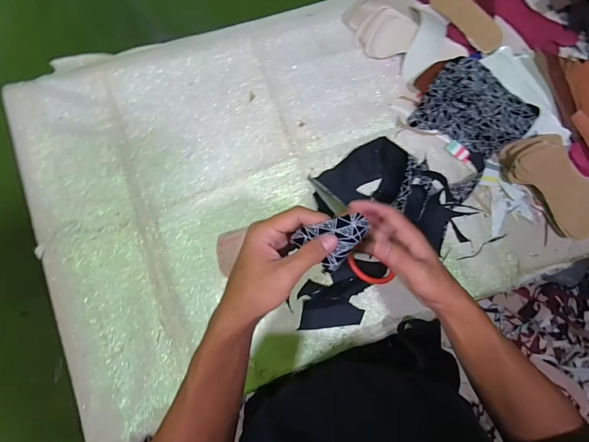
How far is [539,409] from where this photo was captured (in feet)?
1.044

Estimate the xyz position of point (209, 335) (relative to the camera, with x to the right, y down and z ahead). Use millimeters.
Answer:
(-74, 103, 336)

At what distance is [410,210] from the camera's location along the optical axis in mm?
573

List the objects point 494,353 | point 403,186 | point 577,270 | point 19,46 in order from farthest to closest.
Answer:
point 577,270 → point 19,46 → point 403,186 → point 494,353

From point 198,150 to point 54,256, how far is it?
269mm

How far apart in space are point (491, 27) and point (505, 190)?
0.972ft

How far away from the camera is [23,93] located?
62.8 cm

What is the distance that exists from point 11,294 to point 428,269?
1.008 m

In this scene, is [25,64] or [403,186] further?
[25,64]

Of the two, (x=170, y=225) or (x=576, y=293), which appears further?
(x=576, y=293)

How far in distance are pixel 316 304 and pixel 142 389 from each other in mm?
285

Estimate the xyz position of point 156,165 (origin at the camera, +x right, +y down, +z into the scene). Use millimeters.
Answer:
(-226, -94, 626)

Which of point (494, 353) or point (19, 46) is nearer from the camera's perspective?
point (494, 353)

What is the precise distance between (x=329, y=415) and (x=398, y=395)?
4.34 inches

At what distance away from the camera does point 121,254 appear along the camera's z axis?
1.964 ft

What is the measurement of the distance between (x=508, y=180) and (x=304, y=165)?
1.154 ft

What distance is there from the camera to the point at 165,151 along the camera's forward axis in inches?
24.73

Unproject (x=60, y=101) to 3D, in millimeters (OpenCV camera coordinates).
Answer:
(-376, -196, 629)

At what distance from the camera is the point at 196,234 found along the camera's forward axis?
0.601 metres

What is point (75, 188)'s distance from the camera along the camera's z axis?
2.025 ft

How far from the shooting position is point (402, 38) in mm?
596

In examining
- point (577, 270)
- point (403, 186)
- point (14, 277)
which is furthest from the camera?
point (577, 270)

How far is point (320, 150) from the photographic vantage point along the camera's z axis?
60.6 centimetres
